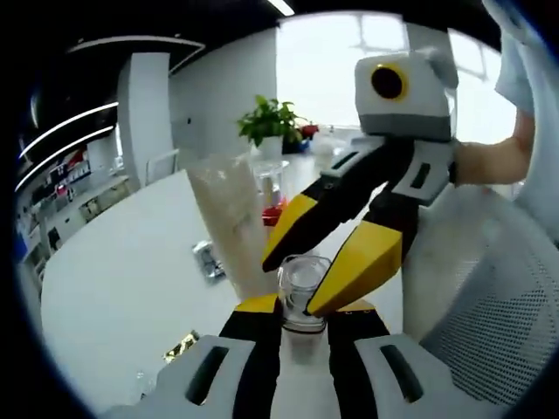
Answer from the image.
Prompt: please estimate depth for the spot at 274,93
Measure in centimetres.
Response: About 204.3 centimetres from the camera.

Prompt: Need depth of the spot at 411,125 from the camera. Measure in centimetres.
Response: The spot at 411,125 sits about 9.8 centimetres away.

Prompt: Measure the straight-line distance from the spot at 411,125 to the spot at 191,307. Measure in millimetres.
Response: My estimate is 310 millimetres.

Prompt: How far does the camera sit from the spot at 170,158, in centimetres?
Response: The camera is 104.4 centimetres from the spot at 170,158.

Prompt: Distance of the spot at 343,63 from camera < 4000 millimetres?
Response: yep

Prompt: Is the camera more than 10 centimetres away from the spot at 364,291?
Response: nope

